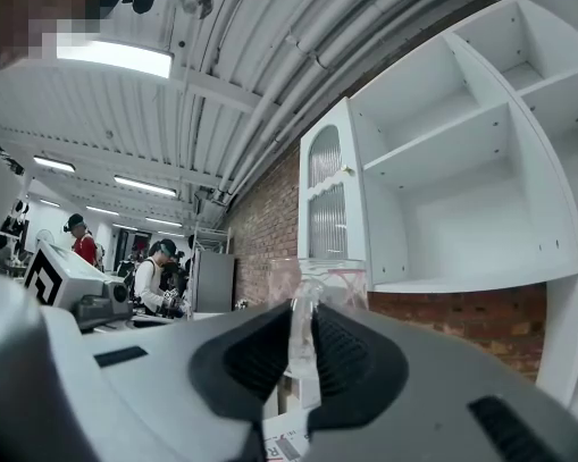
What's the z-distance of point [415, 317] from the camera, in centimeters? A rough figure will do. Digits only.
50
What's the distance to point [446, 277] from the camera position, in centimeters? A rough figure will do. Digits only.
39
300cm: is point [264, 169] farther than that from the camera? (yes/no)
No.
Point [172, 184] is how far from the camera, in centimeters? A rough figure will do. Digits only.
328
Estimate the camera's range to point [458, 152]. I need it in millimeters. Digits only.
289
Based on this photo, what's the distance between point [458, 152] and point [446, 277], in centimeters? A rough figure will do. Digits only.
36
